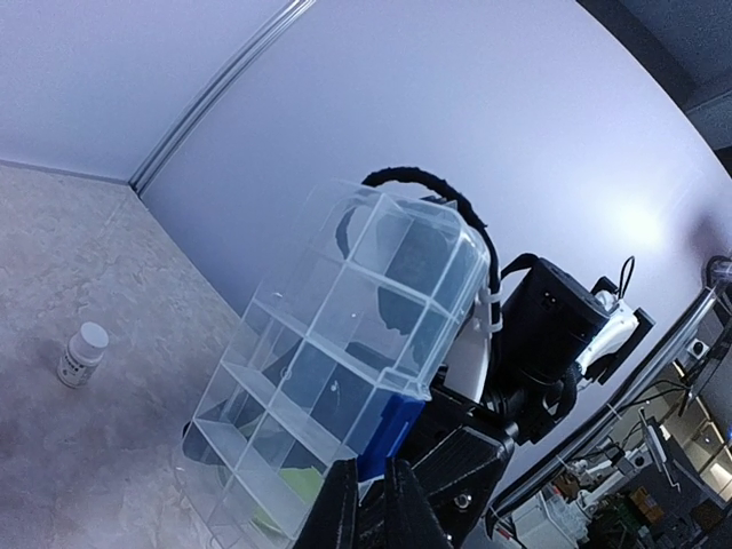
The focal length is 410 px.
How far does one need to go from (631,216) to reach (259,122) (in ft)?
2.465

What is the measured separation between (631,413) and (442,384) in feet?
2.439

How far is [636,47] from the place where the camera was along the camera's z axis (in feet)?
7.019

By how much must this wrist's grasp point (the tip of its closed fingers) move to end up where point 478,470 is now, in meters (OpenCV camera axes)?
(0.037, 0.016, 0.030)

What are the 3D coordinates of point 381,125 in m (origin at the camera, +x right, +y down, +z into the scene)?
(0.026, -0.275, 0.709)

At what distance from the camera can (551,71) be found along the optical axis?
660mm

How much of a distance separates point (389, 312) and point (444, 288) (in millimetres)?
18

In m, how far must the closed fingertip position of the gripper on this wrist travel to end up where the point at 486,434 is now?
0.062

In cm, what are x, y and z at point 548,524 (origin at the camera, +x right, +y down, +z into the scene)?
(40.2, 55.4, 71.8)

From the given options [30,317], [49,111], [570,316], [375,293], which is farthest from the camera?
[49,111]

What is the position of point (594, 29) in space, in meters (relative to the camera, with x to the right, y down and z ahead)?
(0.471, -0.511, 0.639)

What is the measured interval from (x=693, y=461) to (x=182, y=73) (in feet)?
16.550

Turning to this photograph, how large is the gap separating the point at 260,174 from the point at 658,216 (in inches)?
31.20

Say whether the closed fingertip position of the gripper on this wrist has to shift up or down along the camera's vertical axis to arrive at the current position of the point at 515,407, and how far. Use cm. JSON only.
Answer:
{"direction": "down", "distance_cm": 3.0}

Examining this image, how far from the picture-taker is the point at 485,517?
2.370 ft

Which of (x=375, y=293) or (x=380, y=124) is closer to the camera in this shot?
(x=375, y=293)

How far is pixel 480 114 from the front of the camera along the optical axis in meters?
0.685

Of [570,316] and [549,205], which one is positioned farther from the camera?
[549,205]

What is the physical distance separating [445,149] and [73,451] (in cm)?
69.7

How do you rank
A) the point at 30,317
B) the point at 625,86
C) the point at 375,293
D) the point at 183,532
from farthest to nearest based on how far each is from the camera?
the point at 625,86 → the point at 30,317 → the point at 183,532 → the point at 375,293

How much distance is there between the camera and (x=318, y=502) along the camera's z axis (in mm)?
73

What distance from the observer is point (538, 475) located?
0.710m

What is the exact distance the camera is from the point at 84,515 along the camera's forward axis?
20.6cm

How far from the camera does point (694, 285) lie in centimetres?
65.1

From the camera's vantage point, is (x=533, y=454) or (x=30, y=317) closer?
(x=30, y=317)

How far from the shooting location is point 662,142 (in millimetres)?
639

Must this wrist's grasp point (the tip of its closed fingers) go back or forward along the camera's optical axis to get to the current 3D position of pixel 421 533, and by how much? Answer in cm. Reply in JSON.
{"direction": "back", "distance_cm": 3.3}
